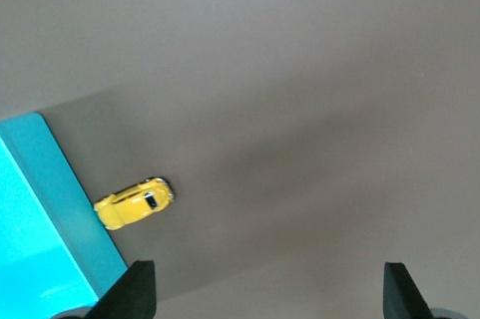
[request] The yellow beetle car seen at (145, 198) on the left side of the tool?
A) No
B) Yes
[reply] B)
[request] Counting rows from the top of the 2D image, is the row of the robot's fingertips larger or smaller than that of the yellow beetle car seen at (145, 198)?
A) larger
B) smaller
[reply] A)
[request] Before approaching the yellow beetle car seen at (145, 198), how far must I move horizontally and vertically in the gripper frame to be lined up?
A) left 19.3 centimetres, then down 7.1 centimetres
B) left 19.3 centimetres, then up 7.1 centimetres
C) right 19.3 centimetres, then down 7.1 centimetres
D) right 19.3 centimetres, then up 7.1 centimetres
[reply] A)
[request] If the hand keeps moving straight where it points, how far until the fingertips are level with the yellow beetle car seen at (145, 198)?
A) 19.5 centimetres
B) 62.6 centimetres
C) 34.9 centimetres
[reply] C)
